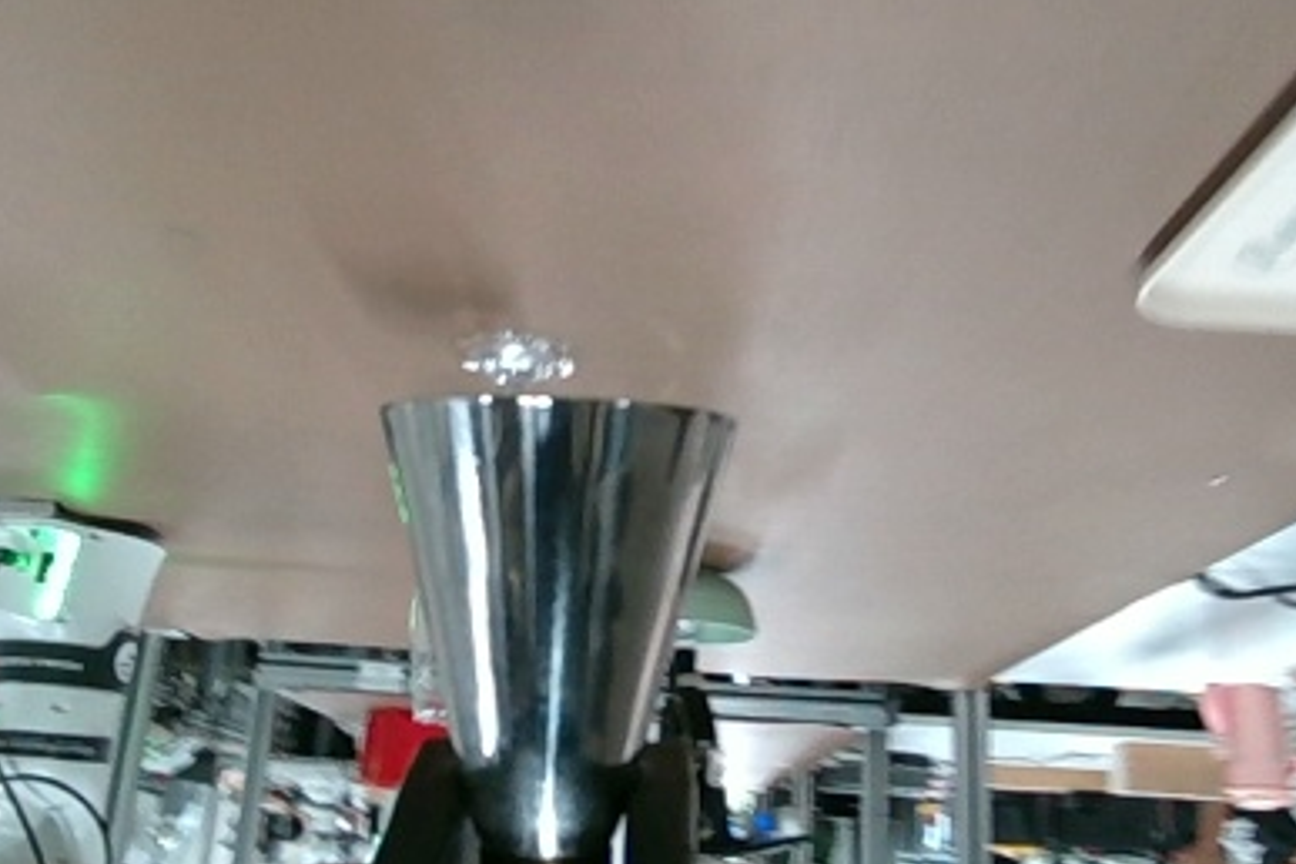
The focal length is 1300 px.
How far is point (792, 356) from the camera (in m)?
0.688
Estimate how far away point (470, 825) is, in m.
0.147
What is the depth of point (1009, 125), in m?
0.459
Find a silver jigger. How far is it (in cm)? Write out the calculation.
Location: (557, 514)
Edges: (557, 400), (557, 858)
Apparent span = 858 − 400 = 458 px
Actual span ≈ 5.0 cm
Depth = focal length × actual span ÷ apparent span = 1300 × 5.0 ÷ 458 = 14.2 cm
